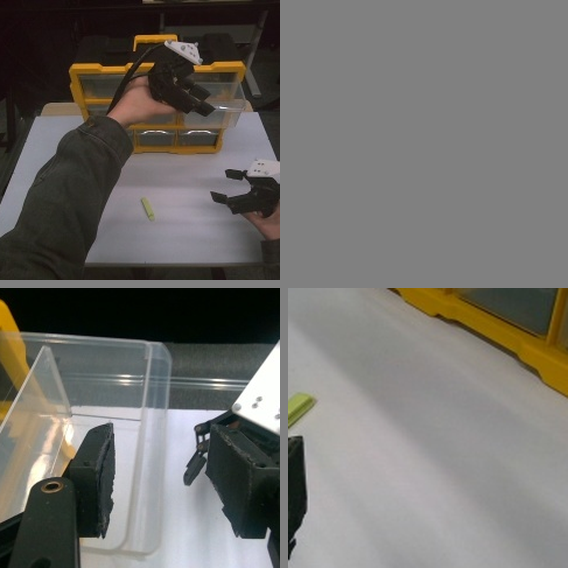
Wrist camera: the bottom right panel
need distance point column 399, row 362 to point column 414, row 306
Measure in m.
0.10 metres.

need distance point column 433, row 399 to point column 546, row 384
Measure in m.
0.09 metres.

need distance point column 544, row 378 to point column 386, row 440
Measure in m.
0.13 metres.

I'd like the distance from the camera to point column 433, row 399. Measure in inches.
11 inches.

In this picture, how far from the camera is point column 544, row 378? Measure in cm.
28 centimetres.

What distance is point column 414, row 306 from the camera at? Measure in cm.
38 centimetres.

